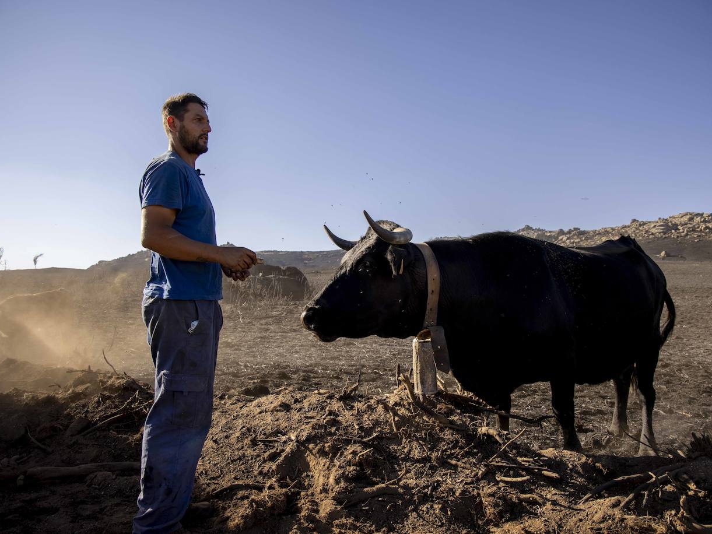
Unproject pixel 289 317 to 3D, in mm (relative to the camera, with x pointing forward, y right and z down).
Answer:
(12580, -1766, 1347)

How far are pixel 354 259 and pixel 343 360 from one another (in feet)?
15.1

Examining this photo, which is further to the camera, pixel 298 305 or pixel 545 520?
pixel 298 305

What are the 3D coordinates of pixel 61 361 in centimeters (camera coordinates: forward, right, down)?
(796, -490, 158)

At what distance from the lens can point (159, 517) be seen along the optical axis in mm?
2466

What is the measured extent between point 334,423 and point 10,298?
7736mm

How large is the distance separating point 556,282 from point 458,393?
143 cm

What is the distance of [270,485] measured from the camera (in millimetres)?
3044

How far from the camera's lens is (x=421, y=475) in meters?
2.95

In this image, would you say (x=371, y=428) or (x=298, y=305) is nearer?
(x=371, y=428)

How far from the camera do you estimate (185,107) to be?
2.79 meters

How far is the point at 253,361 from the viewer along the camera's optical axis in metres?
7.93

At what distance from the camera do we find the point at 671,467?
2.71 meters

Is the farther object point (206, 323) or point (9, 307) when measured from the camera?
point (9, 307)

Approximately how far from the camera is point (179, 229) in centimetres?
262

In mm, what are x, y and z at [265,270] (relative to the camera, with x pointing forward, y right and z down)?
(19242, -3693, 136)

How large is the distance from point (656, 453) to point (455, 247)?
272 centimetres

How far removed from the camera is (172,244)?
2.40 meters

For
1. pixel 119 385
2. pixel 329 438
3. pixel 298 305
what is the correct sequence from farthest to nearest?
1. pixel 298 305
2. pixel 119 385
3. pixel 329 438

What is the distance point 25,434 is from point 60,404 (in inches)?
19.5

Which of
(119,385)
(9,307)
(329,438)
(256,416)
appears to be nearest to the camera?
(329,438)

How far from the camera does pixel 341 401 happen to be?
3.94m

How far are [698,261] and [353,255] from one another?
34.8 metres
